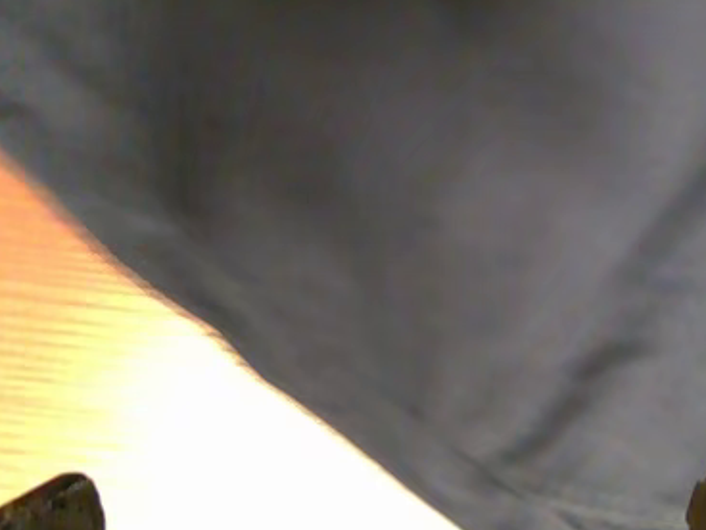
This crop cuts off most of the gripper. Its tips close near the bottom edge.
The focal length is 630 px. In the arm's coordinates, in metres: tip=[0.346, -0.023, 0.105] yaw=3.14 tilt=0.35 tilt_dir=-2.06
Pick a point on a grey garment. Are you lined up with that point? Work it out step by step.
Grey garment: at (561, 187)
Where the gripper would land: (337, 334)
Error right in the image: about 0.075 m
Error up in the image: about 0.049 m
Image right, in the arm's axes = (cos(yaw), sin(yaw)) = (cos(3.14), sin(3.14)) = (-1.000, 0.002)
Image up, in the arm's axes = (-sin(yaw), cos(yaw)) = (-0.002, -1.000)
Move = error right * image right + error up * image up = 0.075 * (-1.000, 0.002) + 0.049 * (-0.002, -1.000) = (-0.075, -0.049) m
Target = tip + move = (0.346, -0.023) + (-0.075, -0.049) = (0.271, -0.072) m
Length of the move = sqrt((-0.075)^2 + (-0.049)^2) = 0.090 m
Lined up (within 0.02 m)? 0.090 >= 0.02, so no
